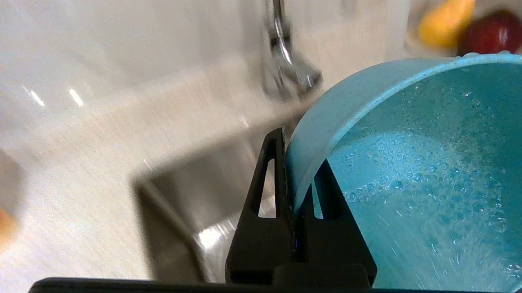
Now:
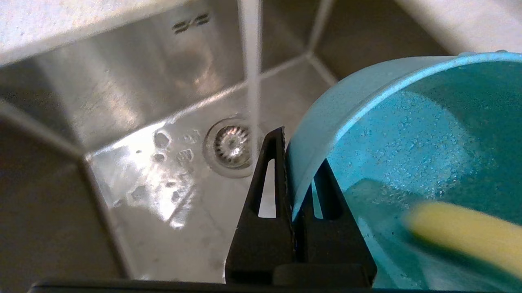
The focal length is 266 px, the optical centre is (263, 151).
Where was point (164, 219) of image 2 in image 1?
out of view
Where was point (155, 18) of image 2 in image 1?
[273, 121]
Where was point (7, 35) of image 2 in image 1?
[178, 139]
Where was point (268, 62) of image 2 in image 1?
hidden
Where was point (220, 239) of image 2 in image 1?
out of view
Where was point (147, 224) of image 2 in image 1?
out of view
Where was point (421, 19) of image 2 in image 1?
hidden
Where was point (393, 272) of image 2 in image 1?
out of view
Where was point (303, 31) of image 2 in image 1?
hidden
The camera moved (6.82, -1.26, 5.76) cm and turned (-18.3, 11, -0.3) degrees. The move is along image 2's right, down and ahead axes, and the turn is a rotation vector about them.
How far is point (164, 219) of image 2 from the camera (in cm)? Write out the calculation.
Same point in image 1: out of view, so can't triangulate
Depth: about 41.4 cm
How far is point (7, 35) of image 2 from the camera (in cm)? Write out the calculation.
Same point in image 1: (178, 139)
Lens distortion: small
Without the rotation = (178, 139) rotated by (18.3, -11, 0.3) degrees = (108, 43)
Shift in x = 108 - 7 = 101 px
Pixels from centre = 108 - 263 = -155 px
Depth = (focal length * move right - pixels from centre * move ahead) / shift = (266 * 6.82 - (-155) * 5.76) / 101 = (1814.12 - (-892.8)) / 101 = 2706.92 / 101 = 26.8 cm
